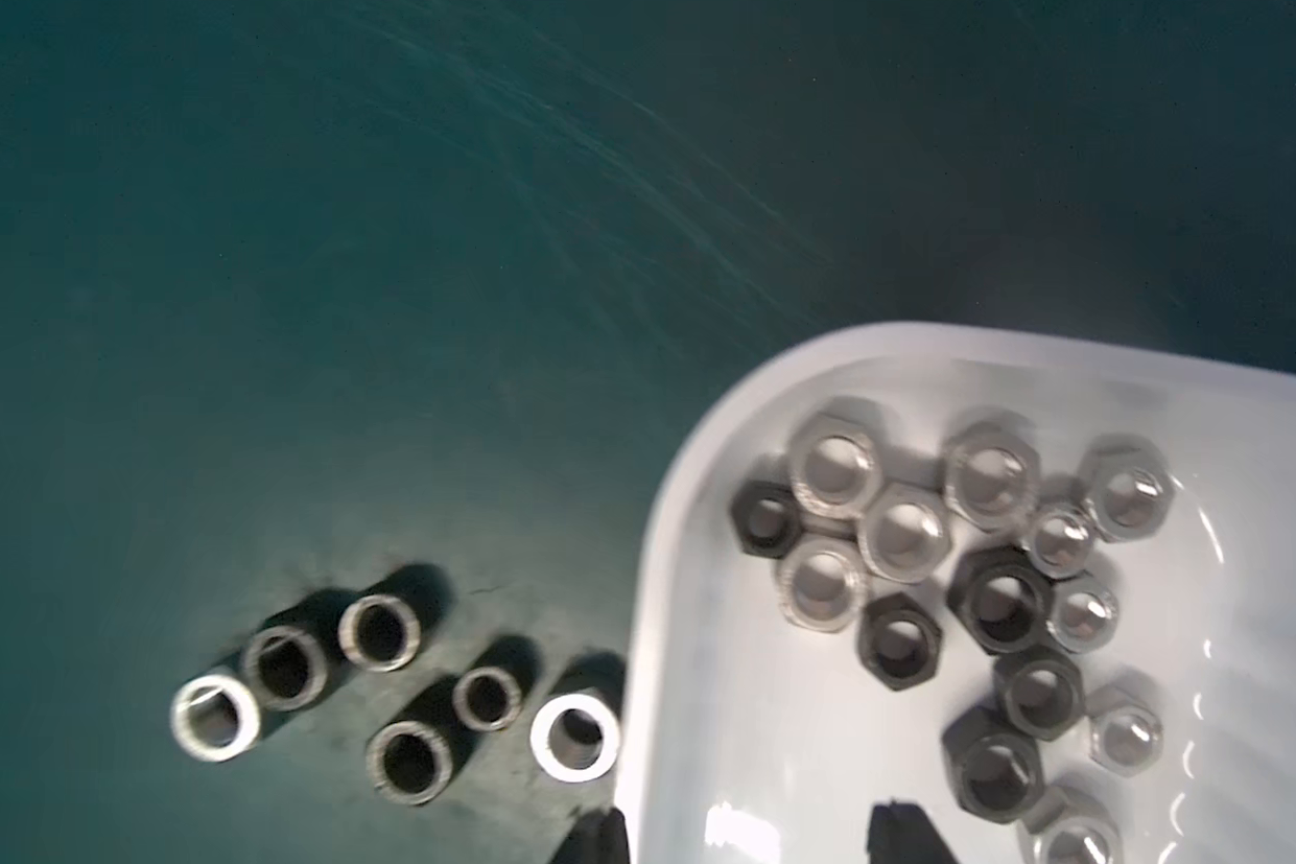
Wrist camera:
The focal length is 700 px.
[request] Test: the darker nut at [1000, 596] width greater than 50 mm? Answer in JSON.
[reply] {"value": false}
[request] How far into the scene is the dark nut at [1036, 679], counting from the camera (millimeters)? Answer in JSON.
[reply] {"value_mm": 194}
